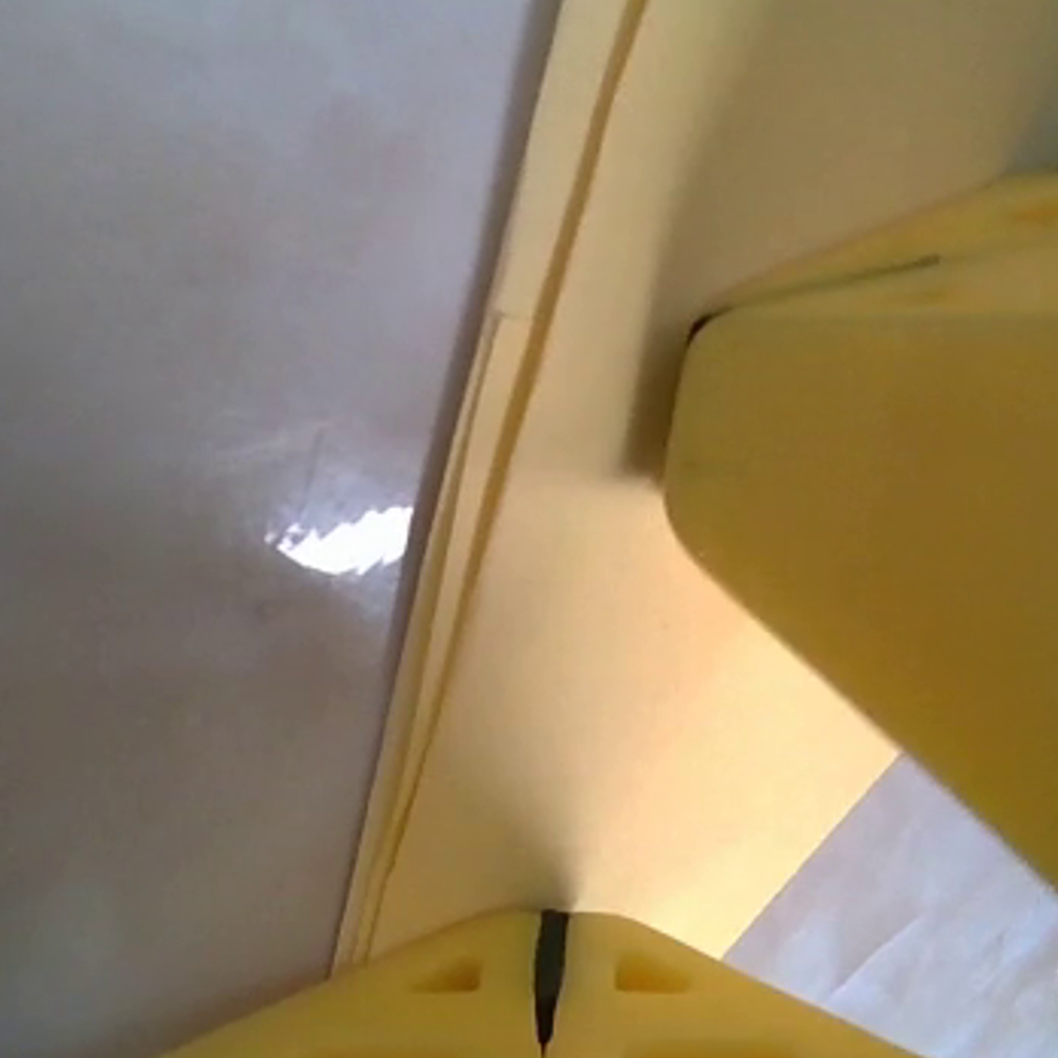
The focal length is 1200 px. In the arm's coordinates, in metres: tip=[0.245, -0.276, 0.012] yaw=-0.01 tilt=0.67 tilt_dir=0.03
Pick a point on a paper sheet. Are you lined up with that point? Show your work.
Paper sheet: at (840, 13)
Going straight down, the gripper lands at: (528, 964)
Error right in the picture ≈ 0.023 m
Error up in the picture ≈ 0.069 m
Picture right, in the arm's axes = (cos(yaw), sin(yaw)) = (cos(-0.01), sin(-0.01)) = (1.000, -0.010)
Picture up, in the arm's axes = (-sin(yaw), cos(yaw)) = (0.010, 1.000)
Move = error right × picture right + error up × picture up = 0.023 × (1.000, -0.010) + 0.069 × (0.010, 1.000) = (0.024, 0.069) m
New position = tip + move = (0.245, -0.276) + (0.024, 0.069) = (0.269, -0.207) m
Distance to move = √(0.024² + 0.069²) = 0.073 m
Lined up (within 0.02 m)? 0.073 ≥ 0.02, so no
